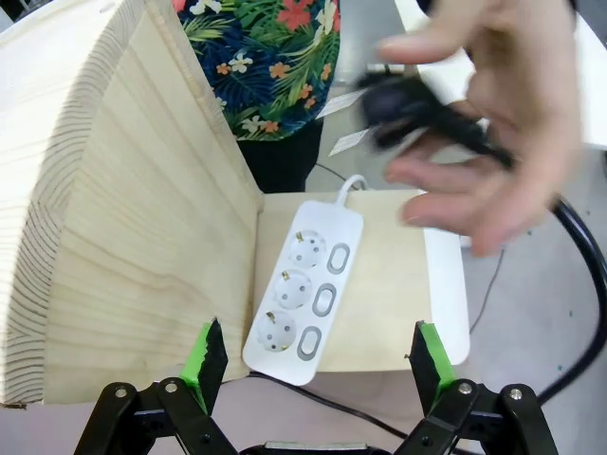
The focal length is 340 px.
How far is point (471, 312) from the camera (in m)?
1.192
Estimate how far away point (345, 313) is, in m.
0.340
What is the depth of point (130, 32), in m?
0.122
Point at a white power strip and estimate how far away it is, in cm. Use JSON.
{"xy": [294, 319], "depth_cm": 30.6}
